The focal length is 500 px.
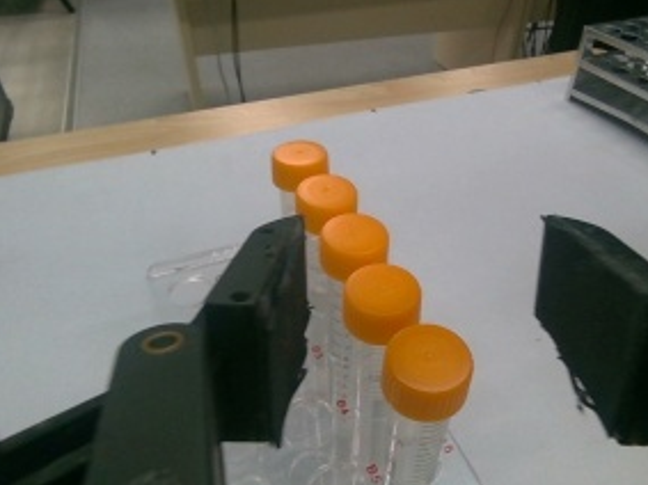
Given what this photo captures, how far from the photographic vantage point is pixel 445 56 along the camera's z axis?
2.22 metres

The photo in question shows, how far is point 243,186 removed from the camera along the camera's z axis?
0.38 metres

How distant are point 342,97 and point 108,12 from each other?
2948 mm

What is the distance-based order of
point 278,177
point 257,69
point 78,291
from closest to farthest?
point 278,177 < point 78,291 < point 257,69

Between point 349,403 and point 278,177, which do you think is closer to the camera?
point 349,403

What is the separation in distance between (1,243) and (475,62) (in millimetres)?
1923

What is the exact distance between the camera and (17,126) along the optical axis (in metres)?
1.90

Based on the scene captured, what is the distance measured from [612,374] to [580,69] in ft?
1.56

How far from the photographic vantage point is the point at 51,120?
76.61 inches

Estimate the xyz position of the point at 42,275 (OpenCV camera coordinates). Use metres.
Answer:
(-0.167, 0.020, 0.313)

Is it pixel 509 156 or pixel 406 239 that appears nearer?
pixel 406 239

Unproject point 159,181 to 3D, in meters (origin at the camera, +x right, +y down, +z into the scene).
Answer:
(-0.122, -0.045, 0.387)

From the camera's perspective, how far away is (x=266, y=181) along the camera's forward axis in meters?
0.38

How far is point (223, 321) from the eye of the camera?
2.95 inches

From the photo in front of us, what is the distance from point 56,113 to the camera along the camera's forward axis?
1.99 metres

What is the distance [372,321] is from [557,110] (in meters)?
0.43

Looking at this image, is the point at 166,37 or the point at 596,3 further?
the point at 166,37

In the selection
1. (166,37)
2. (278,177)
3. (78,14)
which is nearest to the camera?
(278,177)

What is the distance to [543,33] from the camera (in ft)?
5.39

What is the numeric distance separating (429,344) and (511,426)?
0.462 feet

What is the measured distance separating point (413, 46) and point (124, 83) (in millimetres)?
1354

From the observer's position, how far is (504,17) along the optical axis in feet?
5.36

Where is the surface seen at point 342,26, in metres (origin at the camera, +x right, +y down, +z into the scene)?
(0.061, -0.673, 1.551)
